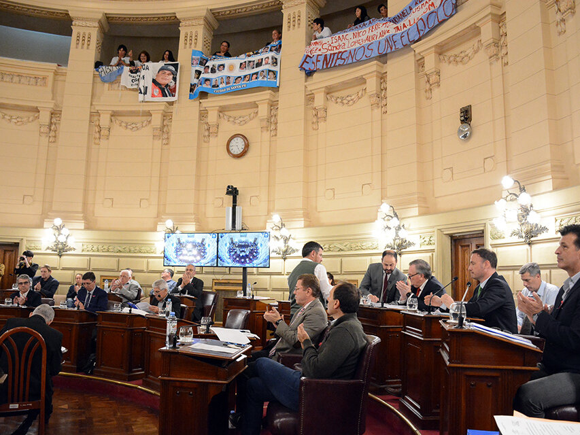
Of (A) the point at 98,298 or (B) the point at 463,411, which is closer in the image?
(B) the point at 463,411

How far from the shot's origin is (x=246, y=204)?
1173cm

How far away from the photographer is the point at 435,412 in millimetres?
3815

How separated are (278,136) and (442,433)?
890 centimetres

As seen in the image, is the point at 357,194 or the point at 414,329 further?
the point at 357,194

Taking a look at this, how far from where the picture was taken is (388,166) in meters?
9.39

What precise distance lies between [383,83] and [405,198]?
278cm

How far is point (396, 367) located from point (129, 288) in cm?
526

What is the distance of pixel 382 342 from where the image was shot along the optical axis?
5033mm

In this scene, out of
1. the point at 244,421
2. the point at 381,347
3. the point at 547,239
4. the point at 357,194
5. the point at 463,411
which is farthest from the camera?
the point at 357,194

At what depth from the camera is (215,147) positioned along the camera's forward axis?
1227 centimetres

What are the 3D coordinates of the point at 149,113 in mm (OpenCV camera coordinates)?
(-3803, -2820, 12691)

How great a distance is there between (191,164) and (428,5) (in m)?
6.76

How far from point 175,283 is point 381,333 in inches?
199

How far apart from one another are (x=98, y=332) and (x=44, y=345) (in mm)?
2617

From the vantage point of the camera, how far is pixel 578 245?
2806mm

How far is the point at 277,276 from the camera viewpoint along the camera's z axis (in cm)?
1080

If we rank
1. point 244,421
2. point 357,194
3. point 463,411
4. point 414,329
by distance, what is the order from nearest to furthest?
point 463,411, point 244,421, point 414,329, point 357,194

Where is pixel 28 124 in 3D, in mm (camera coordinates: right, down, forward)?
(-7036, -2516, 12661)

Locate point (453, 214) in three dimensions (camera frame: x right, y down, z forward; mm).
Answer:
(2841, -53, 7952)

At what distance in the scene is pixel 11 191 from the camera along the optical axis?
12.4 metres

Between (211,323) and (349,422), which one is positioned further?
(211,323)

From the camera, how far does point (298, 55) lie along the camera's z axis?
36.9ft
